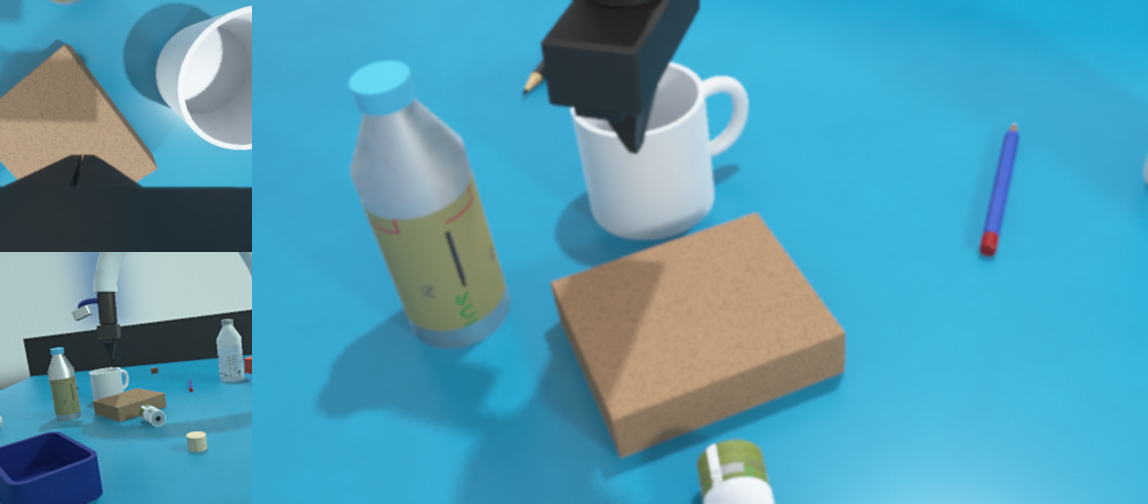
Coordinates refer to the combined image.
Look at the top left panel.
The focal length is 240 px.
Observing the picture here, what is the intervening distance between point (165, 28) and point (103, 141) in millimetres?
112

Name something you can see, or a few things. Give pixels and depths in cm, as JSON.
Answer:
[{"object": "box", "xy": [61, 121], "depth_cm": 19.9}, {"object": "mug", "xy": [234, 77], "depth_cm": 22.4}]

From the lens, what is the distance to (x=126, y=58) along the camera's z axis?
218 millimetres

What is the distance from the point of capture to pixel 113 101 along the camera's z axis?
0.751 feet

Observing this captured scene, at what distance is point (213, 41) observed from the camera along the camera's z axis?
21.4 centimetres

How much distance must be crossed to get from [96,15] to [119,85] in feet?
0.208

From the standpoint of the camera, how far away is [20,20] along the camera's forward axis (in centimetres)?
20.3

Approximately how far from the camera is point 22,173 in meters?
0.212

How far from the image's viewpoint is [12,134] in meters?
0.200

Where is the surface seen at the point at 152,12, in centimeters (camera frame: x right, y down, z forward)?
(2.2, -9.7, 20.7)

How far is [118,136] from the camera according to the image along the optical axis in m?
0.205

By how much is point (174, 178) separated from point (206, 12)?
15.9 cm

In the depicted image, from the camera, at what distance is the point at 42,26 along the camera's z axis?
205 millimetres

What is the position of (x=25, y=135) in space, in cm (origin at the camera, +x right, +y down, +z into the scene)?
(-8.7, 0.8, 20.1)
